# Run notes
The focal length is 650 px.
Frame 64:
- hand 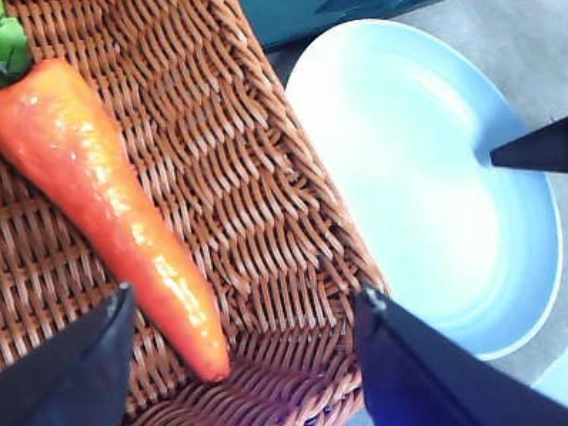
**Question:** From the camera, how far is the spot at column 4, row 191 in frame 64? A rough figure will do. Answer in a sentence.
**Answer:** The z-distance from the camera to the spot at column 4, row 191 in frame 64 is 0.25 metres.

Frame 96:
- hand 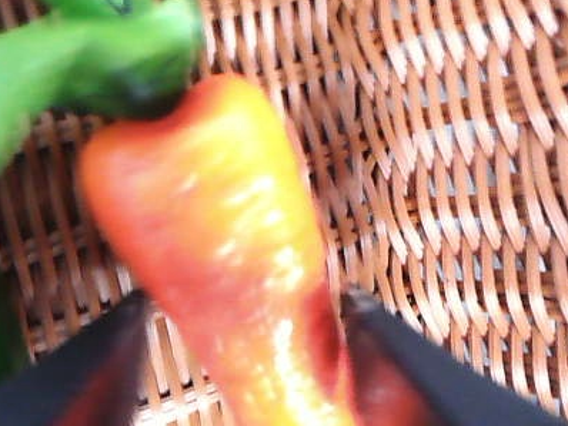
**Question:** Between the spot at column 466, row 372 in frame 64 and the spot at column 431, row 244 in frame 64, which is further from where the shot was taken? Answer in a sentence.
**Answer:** Out of the spot at column 431, row 244 in frame 64 and the spot at column 466, row 372 in frame 64, the one further from the camera is the spot at column 431, row 244 in frame 64.

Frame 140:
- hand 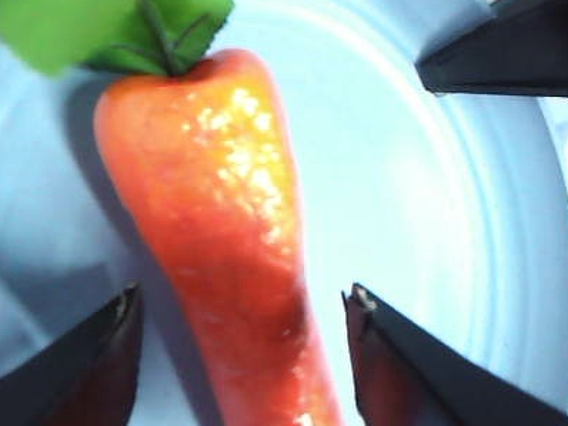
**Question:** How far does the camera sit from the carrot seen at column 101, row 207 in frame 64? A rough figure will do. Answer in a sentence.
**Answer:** The carrot seen at column 101, row 207 in frame 64 appears at a camera distance of 0.24 metres.

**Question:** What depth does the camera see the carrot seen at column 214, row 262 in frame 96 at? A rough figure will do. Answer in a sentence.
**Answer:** The camera depth at the carrot seen at column 214, row 262 in frame 96 is 0.11 metres.

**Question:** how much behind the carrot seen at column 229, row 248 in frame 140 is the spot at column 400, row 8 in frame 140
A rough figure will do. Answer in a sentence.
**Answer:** The spot at column 400, row 8 in frame 140 sits deeper in the scene than the carrot seen at column 229, row 248 in frame 140, by 0.06 metres.

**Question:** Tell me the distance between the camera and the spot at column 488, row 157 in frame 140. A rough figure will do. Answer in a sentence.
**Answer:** Along the camera's viewing axis, the spot at column 488, row 157 in frame 140 is 0.23 metres out.

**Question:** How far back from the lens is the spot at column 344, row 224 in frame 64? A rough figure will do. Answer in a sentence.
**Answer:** The photo places the spot at column 344, row 224 in frame 64 at a depth of 0.26 metres.

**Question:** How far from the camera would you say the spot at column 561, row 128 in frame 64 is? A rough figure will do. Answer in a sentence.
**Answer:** The camera is separated from the spot at column 561, row 128 in frame 64 by 0.38 metres.

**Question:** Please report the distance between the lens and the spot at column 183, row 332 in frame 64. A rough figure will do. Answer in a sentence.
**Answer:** The distance from the camera to the spot at column 183, row 332 in frame 64 comes out to 0.26 metres.

